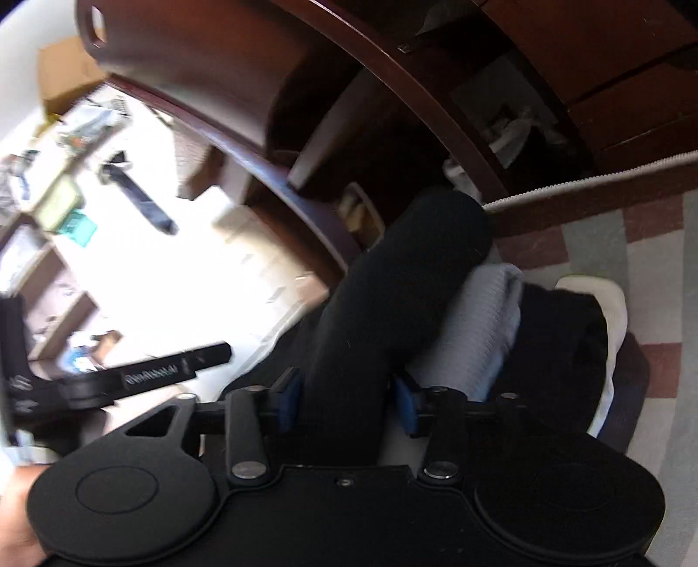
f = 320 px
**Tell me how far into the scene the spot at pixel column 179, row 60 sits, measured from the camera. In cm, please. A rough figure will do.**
The spot at pixel column 179, row 60 sits about 39cm away.

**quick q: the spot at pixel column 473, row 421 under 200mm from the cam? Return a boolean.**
True

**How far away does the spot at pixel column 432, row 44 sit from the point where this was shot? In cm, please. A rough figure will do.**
It's 29cm away.

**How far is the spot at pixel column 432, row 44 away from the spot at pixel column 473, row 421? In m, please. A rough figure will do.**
About 0.40m apart.

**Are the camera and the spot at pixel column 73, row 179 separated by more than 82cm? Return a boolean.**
True

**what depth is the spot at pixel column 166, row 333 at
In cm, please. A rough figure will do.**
It's about 128cm away.

